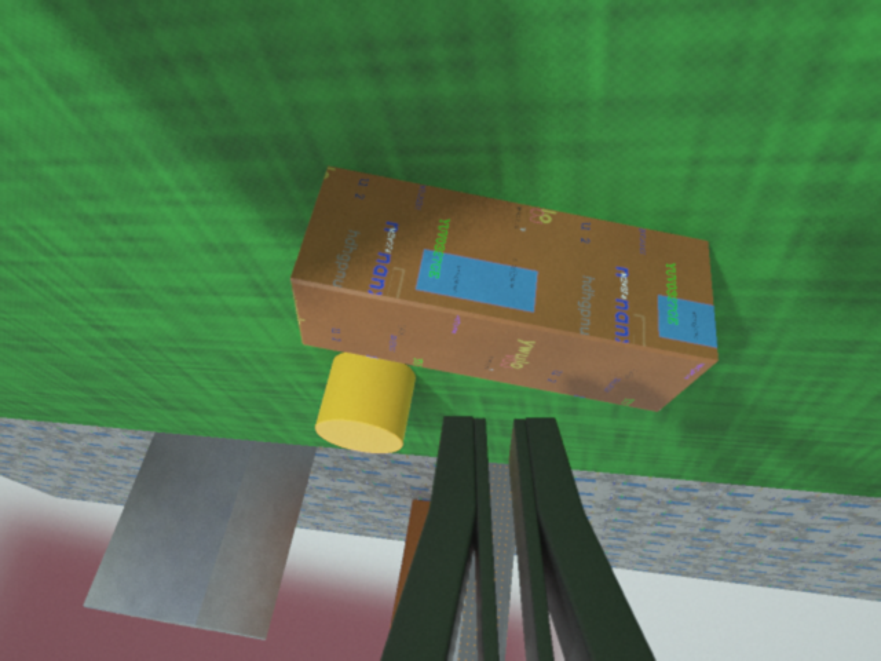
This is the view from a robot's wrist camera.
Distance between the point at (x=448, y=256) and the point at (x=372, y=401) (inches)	4.3 inches
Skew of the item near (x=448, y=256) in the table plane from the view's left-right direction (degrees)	7°
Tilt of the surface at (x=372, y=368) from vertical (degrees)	0°
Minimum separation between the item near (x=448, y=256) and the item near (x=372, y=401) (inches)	2.9 inches
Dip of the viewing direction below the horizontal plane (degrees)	30°
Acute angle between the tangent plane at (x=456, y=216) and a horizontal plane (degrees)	90°
